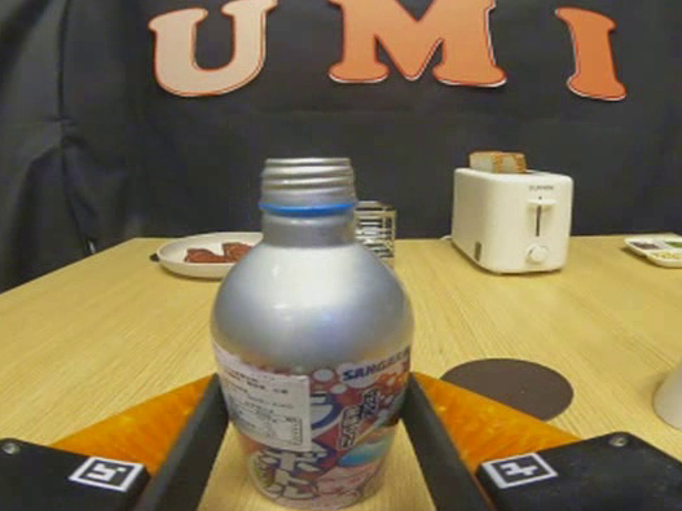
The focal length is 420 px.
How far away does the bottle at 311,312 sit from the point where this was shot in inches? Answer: It's about 5 inches away.
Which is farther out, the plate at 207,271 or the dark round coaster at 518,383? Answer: The plate is farther.
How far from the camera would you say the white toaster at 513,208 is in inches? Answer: About 20 inches from the camera.
